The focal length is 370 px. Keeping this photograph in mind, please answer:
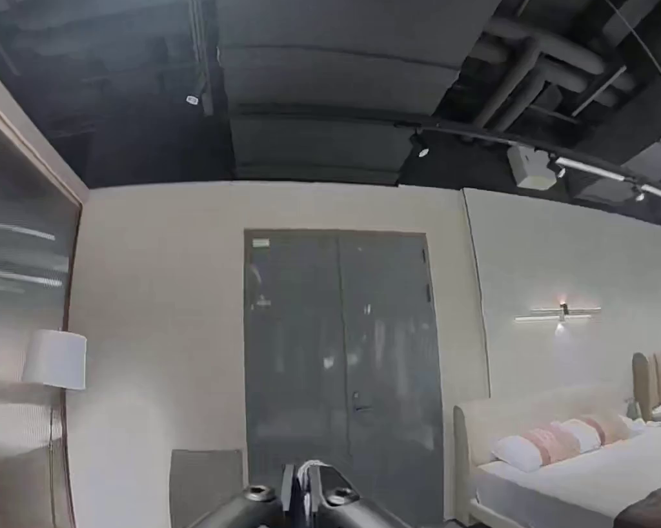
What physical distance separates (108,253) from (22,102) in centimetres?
191.6

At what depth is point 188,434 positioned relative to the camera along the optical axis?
84.89 inches

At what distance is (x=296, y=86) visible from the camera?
1968 mm

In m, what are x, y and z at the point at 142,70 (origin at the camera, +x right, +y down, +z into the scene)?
(-1.555, -1.708, 2.618)

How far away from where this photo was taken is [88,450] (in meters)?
1.964

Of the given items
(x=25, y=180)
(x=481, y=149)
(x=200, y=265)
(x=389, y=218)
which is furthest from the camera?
(x=481, y=149)

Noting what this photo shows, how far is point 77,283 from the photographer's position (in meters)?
2.354

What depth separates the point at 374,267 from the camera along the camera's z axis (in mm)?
2782

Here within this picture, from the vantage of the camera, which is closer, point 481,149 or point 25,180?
point 25,180

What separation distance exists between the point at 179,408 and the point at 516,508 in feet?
7.395

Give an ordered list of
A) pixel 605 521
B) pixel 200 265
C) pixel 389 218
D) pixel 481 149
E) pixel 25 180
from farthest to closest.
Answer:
pixel 481 149 > pixel 389 218 > pixel 200 265 > pixel 25 180 > pixel 605 521

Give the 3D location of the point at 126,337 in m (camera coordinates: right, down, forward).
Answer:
(-1.441, 0.490, 2.293)

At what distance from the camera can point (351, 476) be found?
2.265m

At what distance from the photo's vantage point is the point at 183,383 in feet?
7.439

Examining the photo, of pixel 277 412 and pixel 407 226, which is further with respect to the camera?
pixel 407 226

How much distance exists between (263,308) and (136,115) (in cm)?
218.7

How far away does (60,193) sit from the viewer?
2225 millimetres

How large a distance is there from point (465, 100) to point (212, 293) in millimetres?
2902

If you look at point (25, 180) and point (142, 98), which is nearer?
point (25, 180)

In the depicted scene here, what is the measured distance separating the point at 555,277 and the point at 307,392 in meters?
2.477

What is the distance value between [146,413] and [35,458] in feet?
2.761

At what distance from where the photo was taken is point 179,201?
2699 mm

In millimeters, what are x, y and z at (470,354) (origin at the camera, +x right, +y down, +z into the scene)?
(1103, 683, 2685)
